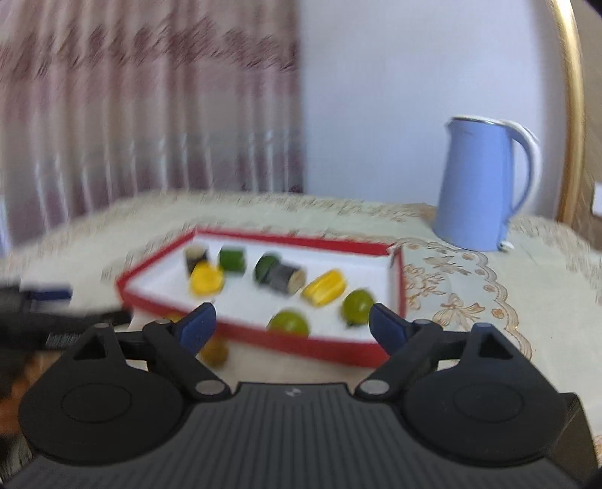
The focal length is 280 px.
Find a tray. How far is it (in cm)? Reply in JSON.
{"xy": [155, 287], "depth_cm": 34.2}
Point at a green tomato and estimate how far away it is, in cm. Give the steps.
Location: (358, 302)
Opposite edges: (350, 325), (363, 289)
Span in pixels = √((363 − 350)² + (325 − 289)²) = 38 px
Actual span ≈ 3.8 cm
Depth = focal length × actual span ÷ span in pixels = 280 × 3.8 ÷ 38 = 28.0 cm
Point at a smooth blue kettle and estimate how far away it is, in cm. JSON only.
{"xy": [475, 209], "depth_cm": 40.8}
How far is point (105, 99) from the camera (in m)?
0.749
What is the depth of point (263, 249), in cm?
42.0
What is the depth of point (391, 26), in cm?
95.6
